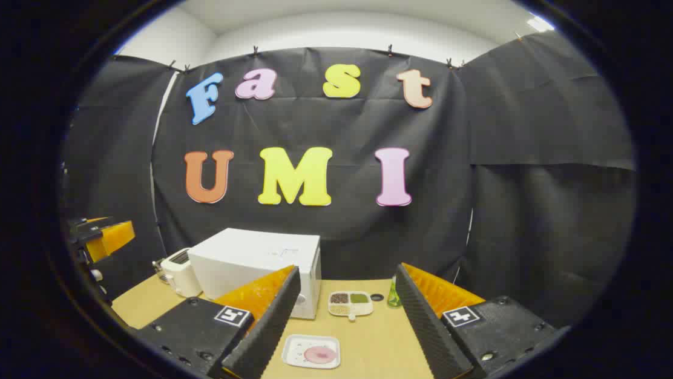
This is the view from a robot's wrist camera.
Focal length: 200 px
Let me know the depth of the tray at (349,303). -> About 591 millimeters.
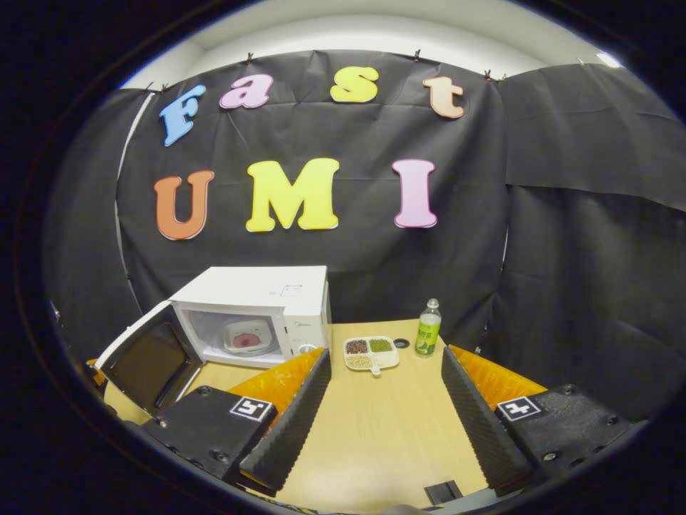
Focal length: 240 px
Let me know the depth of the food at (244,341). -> About 600 millimeters.
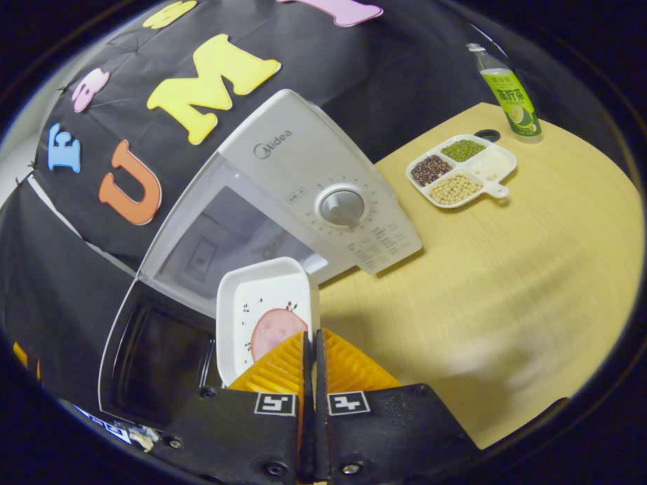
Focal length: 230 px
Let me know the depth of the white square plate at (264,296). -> About 195 millimeters.
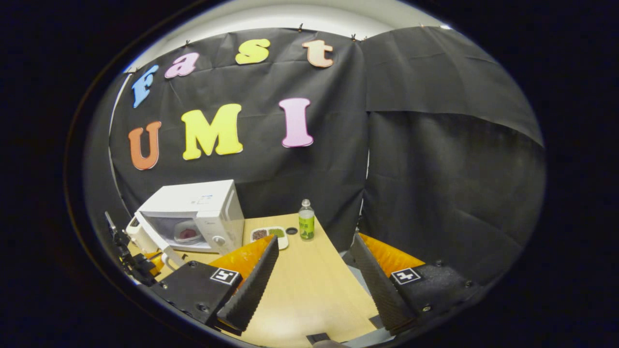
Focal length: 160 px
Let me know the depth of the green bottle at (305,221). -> About 548 millimeters.
